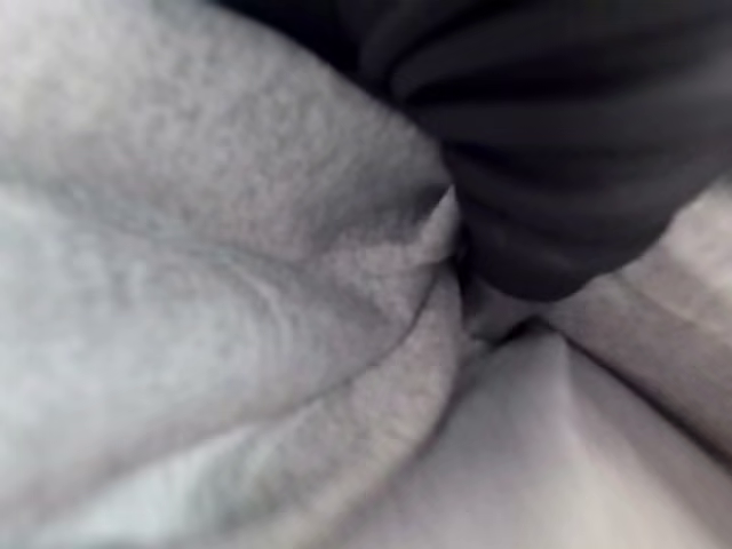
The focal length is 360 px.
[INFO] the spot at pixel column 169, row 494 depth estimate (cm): 6.2
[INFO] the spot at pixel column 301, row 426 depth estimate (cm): 7.5
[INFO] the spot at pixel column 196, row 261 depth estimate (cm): 6.6
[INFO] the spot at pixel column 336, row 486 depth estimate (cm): 7.4
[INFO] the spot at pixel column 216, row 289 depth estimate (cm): 6.5
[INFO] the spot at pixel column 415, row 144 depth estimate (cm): 7.1
